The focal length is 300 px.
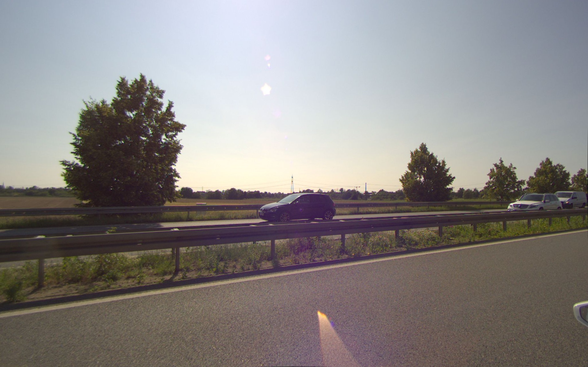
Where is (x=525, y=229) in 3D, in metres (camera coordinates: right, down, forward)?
(8.51, 1.57, 11.20)

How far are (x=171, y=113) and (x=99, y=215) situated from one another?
8.17 m

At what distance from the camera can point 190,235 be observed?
549 centimetres

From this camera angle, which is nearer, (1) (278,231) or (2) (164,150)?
(1) (278,231)

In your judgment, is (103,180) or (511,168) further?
(511,168)

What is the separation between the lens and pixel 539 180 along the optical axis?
47007 millimetres

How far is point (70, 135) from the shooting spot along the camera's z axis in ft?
51.2

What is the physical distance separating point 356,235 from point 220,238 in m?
4.41

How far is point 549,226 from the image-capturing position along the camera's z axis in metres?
12.7

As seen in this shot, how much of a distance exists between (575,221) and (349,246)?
43.6 feet

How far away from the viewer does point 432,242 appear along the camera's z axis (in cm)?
849

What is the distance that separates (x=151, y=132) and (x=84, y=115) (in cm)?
373

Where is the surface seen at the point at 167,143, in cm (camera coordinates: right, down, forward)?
(-726, -230, 1700)

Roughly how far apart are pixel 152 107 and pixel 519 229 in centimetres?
2011

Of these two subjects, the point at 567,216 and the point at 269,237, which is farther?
the point at 567,216

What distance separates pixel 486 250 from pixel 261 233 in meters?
5.45

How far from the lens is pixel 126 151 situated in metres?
16.4

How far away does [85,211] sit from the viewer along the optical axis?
16.0 m

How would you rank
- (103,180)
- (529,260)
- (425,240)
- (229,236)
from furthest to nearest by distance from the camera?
1. (103,180)
2. (425,240)
3. (529,260)
4. (229,236)

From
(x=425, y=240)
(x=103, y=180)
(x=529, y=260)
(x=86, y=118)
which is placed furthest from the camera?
(x=86, y=118)

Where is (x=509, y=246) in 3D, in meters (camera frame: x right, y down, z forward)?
(5.65, 1.55, 8.01)

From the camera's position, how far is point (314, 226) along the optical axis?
6.90m

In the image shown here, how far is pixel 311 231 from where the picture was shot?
6.82 meters
